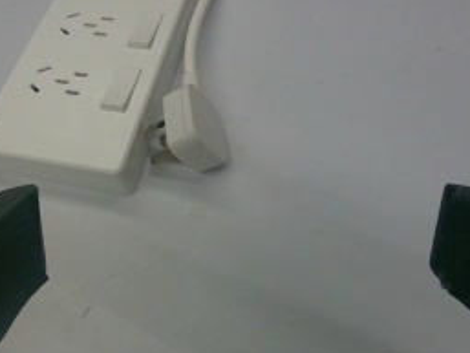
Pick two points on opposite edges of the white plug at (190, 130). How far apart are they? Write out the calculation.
Physical span ≈ 3.9 cm
Edge pixels: (188, 164), (193, 86)
Span in pixels = √((193 − 188)² + (164 − 86)²) = 78 px
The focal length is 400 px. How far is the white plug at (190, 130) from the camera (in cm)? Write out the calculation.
Distance = focal length × physical span ÷ span in pixels = 400 × 3.9 ÷ 78 = 20.0 cm
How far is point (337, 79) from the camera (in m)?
0.230
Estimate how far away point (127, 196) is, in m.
0.208
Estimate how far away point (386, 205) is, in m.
0.191
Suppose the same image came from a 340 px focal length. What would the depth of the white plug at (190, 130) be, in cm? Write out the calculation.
Distance = focal length × physical span ÷ span in pixels = 340 × 3.9 ÷ 78 = 17.0 cm
